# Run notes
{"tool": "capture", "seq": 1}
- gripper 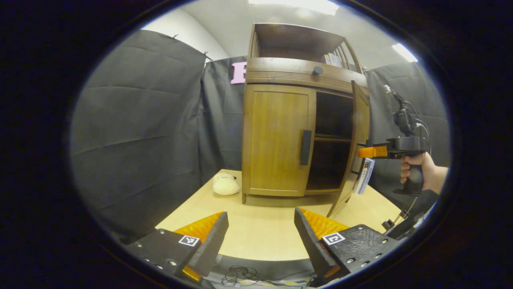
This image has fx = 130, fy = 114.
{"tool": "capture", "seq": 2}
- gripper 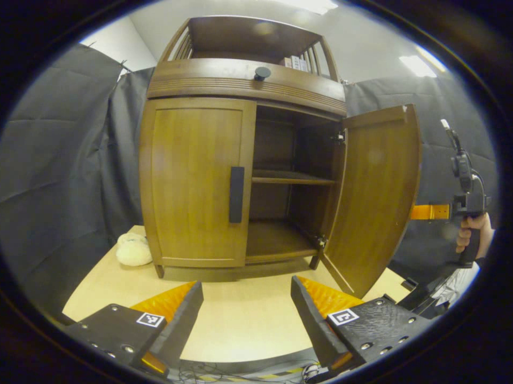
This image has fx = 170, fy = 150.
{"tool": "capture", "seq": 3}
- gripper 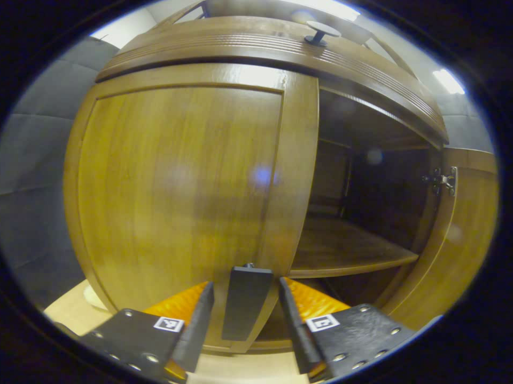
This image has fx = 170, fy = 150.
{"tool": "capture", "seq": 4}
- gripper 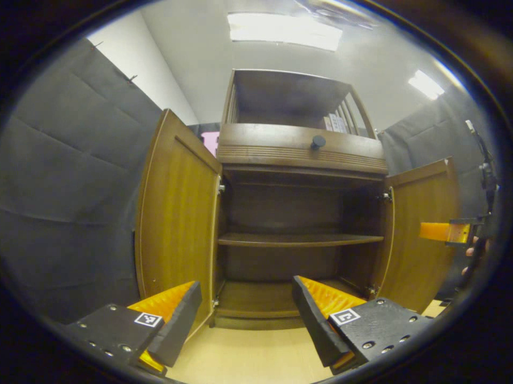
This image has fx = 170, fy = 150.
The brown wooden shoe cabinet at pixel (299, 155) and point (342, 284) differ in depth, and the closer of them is the brown wooden shoe cabinet at pixel (299, 155).
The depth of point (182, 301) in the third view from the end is 8.7cm.
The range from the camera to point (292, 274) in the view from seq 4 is 50.2cm.
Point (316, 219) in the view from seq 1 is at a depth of 9.5cm.
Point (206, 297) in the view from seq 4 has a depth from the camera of 23.6cm.
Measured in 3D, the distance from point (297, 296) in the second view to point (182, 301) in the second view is 8.8cm.
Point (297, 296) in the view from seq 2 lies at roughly 11.1cm from the camera.
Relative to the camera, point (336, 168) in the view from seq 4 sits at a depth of 32.1cm.
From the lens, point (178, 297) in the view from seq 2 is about 9.1cm away.
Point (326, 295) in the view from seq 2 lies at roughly 9.6cm from the camera.
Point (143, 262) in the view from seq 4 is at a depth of 10.9cm.
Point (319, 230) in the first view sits 7.6cm from the camera.
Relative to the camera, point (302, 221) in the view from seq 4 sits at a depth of 52.9cm.
